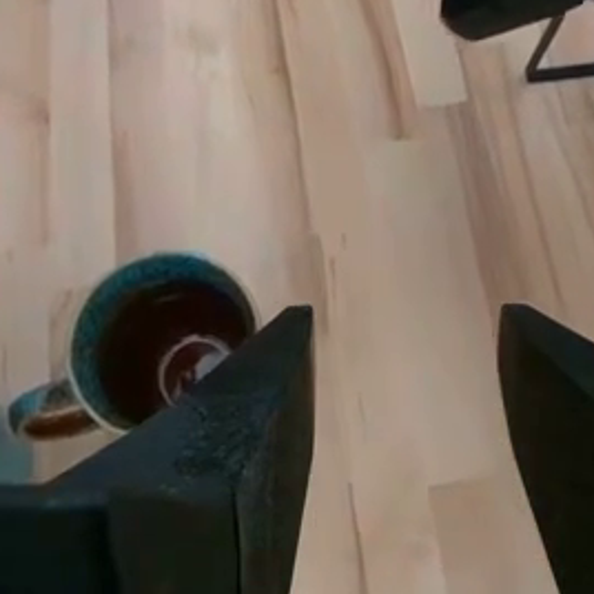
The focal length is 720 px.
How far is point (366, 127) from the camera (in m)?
0.55
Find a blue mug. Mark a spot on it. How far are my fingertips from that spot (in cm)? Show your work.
Where the fingertips would meet: at (418, 331), depth ≈ 10.9 cm
Blue mug: at (167, 311), depth ≈ 43.3 cm
Ahead = object depth − fingertip depth = 43.3 − 10.9 = 32.4 cm
Right of the fingertips ≈ -11.9 cm
Down from the fingertips ≈ 4.3 cm
Straight-line distance = √(ahead² + right² + down²) = √(32.4² + (-11.9)² + 4.3²) = 34.8 cm
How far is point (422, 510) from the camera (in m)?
0.45
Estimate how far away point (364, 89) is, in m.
0.56
